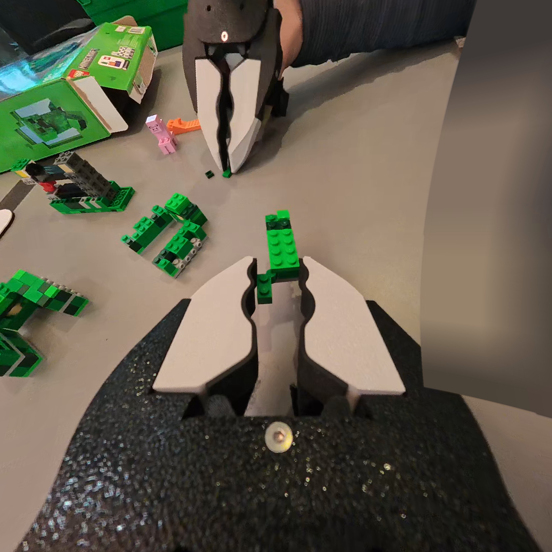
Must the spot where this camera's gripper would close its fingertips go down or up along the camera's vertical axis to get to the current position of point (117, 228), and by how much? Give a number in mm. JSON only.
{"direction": "up", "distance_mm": 42}

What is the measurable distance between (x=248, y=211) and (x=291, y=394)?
0.517ft

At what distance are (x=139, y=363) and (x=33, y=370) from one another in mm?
201

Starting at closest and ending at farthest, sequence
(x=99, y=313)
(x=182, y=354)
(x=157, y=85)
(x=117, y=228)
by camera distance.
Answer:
(x=182, y=354) < (x=99, y=313) < (x=117, y=228) < (x=157, y=85)

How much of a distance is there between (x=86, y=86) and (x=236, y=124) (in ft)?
0.792

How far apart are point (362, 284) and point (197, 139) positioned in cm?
28.1

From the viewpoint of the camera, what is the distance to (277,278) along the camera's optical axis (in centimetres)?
13.3

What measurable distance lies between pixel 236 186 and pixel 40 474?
0.856 ft

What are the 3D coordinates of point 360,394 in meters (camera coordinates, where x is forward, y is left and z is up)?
(0.062, -0.023, -0.032)

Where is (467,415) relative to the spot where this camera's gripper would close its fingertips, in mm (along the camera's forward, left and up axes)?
(-87, -47, -44)

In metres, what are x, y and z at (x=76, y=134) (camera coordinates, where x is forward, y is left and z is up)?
(0.346, 0.298, 0.211)

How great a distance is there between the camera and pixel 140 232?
0.213 m

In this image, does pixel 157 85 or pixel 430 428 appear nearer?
pixel 430 428

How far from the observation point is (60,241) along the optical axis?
0.860 ft

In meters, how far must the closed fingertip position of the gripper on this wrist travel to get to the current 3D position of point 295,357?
0.062

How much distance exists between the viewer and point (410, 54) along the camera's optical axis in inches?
11.07

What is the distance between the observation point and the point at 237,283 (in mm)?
104

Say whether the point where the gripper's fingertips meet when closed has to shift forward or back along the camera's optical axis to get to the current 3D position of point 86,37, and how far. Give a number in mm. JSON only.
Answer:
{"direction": "forward", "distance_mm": 242}

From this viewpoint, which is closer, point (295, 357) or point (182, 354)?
point (182, 354)

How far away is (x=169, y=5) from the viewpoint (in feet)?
1.438

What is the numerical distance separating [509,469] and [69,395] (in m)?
0.264

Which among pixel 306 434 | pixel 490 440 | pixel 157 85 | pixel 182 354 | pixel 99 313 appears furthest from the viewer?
pixel 157 85

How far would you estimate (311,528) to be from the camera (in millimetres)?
38

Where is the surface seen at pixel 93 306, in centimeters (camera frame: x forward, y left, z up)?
(20.5, 16.1, -2.7)

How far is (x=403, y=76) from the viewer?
0.861ft

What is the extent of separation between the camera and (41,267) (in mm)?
247

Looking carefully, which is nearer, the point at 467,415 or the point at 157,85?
the point at 467,415
